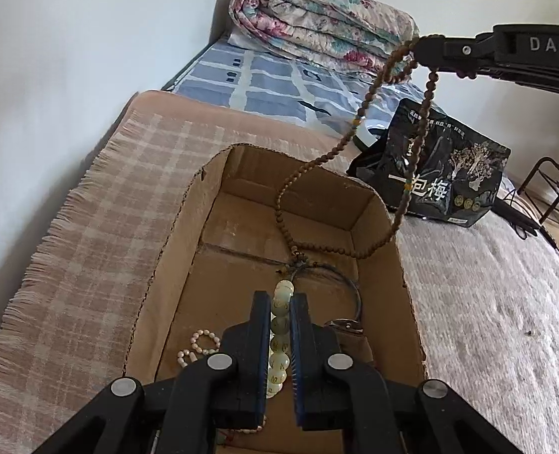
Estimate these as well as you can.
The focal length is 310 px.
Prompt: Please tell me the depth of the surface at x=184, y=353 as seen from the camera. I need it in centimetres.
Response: 18.6 cm

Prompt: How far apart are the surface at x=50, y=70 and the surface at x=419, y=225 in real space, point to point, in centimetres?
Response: 46.9 cm

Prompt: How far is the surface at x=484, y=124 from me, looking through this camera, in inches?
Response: 63.2 in

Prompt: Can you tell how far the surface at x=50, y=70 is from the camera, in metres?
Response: 0.186 m

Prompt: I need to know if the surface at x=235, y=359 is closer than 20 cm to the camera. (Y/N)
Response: Y

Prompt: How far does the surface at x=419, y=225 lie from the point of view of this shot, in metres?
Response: 0.403 m

